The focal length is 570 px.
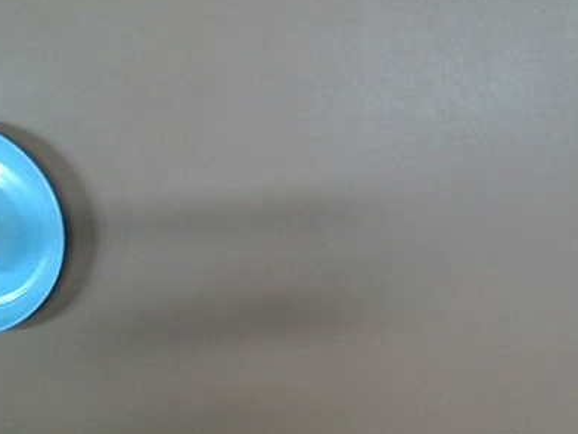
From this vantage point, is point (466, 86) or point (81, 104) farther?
point (81, 104)

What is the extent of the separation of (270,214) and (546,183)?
0.832ft

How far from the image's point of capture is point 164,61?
0.53m

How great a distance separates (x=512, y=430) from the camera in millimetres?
532

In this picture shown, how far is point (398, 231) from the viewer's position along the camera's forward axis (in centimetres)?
52.0

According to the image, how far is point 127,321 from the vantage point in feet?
1.87

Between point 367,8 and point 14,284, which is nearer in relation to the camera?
point 367,8

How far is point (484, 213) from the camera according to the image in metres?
0.51

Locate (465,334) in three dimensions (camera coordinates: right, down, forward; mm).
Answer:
(168, 112, 525)

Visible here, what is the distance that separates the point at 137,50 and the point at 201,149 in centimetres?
10.1

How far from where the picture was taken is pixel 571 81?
18.89 inches

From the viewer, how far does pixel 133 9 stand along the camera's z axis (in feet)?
1.72

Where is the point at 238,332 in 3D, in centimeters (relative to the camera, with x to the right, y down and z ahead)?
(-4.8, 11.2, 55.5)

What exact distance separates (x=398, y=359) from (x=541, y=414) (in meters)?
0.15

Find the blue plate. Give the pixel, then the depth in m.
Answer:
(25, 253), 0.565 m

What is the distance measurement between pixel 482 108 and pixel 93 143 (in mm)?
353

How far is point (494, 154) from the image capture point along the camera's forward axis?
498 mm

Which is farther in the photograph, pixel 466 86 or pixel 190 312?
pixel 190 312
